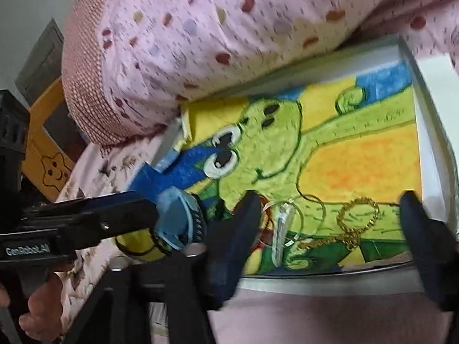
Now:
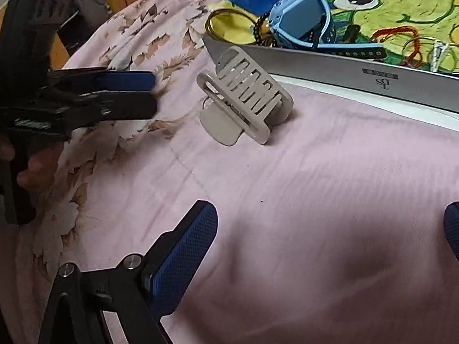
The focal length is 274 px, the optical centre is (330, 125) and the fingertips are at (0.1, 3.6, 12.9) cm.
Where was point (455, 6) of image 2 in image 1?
[302, 134]
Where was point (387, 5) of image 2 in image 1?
[243, 160]
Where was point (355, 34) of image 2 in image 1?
[222, 211]
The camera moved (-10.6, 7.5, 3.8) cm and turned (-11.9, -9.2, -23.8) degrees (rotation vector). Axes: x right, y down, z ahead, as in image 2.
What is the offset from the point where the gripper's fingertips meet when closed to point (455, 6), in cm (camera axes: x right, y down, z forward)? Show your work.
Same point in image 1: (302, 134)
Lens distortion: too large to triangulate
Estimated depth ≈ 25.0 cm
Right of the camera ≈ 13.4 cm
Down from the camera ≈ -12.7 cm
From the fingertips = (right, down, depth) - fingertips = (13.4, -12.7, 25.0) - (0.1, 3.6, 12.9) = (13.3, -16.3, 12.1) cm
Between the fingers? no
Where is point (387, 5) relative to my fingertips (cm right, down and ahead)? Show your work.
Same point in image 1: (243, 160)
Lens distortion: too large to triangulate
Estimated depth ≈ 27.0 cm
Right of the camera ≈ 6.1 cm
Down from the camera ≈ -13.0 cm
From the fingertips = (right, down, depth) - fingertips = (6.1, -13.0, 27.0) - (0.1, 3.6, 12.9) = (6.0, -16.6, 14.1) cm
Between the fingers? no
